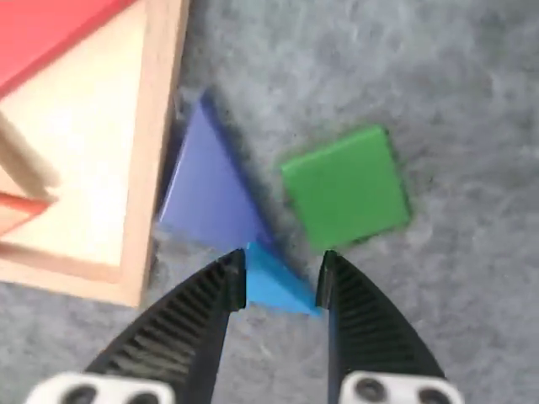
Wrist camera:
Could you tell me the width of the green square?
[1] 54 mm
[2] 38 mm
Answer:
[2] 38 mm
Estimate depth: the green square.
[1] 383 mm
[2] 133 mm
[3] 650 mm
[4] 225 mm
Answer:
[2] 133 mm
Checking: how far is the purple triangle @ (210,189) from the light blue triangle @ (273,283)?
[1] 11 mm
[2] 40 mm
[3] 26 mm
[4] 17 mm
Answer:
[2] 40 mm
